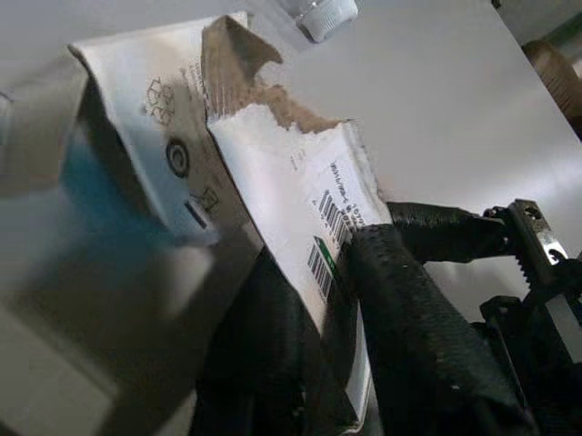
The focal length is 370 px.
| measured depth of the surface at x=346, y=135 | 116 mm. |
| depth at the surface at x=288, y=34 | 189 mm. |
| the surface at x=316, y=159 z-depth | 100 mm. |
